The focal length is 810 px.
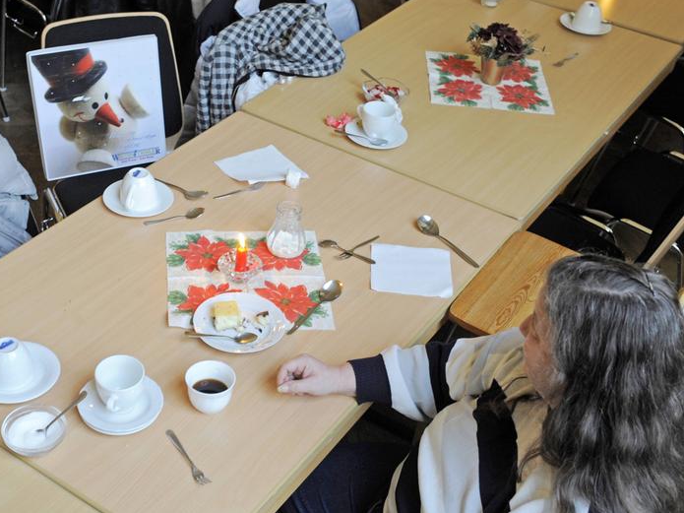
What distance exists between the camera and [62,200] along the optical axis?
7.66ft

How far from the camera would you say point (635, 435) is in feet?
3.61

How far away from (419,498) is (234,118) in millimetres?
1221

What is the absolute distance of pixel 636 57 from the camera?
2.75 metres

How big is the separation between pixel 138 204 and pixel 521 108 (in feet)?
3.92

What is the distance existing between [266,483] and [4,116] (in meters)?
2.76

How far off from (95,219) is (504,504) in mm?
1082

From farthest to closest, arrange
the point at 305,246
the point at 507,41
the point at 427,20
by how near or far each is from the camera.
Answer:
the point at 427,20 → the point at 507,41 → the point at 305,246

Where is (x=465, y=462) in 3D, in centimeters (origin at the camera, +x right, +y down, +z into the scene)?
(20, 34, 134)

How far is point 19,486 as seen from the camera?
1.25 metres

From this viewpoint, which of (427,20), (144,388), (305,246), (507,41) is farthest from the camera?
(427,20)

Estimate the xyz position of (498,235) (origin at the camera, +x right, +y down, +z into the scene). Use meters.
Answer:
(0.37, -0.05, 1.91)

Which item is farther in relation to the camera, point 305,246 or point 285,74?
point 285,74

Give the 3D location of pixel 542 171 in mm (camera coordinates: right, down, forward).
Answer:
(531, -224, 2135)

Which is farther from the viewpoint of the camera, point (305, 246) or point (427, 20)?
point (427, 20)

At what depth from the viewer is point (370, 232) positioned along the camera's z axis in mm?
1871

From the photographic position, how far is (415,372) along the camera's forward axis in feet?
5.06

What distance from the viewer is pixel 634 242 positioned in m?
3.18

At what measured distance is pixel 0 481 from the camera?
126cm

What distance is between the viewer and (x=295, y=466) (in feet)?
4.42

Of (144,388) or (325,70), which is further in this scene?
(325,70)

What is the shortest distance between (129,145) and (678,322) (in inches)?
63.2

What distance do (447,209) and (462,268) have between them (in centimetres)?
22
